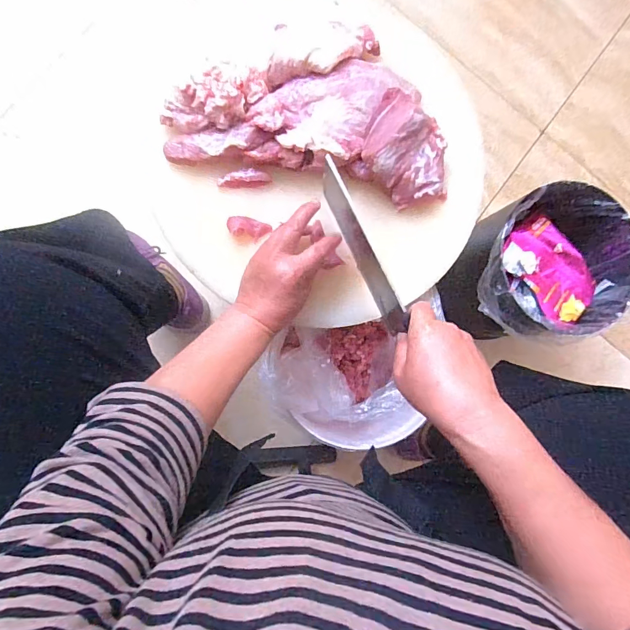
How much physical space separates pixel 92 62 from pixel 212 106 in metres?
0.506

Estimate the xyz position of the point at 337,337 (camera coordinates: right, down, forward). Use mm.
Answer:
(34, 35, 637)

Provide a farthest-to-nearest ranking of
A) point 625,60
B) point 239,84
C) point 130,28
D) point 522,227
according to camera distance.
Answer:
point 625,60 > point 130,28 > point 522,227 > point 239,84

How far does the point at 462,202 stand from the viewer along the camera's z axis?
0.512 m

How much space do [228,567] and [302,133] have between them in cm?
41.6

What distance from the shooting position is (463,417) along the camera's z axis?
1.032ft

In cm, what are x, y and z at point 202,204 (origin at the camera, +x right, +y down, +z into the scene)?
(-12.8, -12.5, 46.9)

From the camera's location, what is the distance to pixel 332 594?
19.6 cm

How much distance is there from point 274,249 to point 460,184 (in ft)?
0.861

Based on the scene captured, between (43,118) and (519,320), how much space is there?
90.1cm

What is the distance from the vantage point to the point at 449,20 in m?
0.885

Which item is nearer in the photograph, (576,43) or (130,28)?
(130,28)

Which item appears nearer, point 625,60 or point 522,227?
point 522,227

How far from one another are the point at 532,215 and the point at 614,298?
0.170 m

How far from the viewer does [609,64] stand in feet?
2.833

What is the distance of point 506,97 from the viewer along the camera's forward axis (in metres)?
0.869

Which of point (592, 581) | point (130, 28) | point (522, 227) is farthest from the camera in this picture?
point (130, 28)

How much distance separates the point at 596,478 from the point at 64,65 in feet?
3.445

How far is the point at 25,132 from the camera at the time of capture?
2.511ft

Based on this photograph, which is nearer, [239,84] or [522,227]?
[239,84]

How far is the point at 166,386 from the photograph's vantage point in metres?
0.330

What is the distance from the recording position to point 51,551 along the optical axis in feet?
0.678

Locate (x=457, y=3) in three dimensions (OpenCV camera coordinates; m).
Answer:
(0.307, -0.672, 0.889)
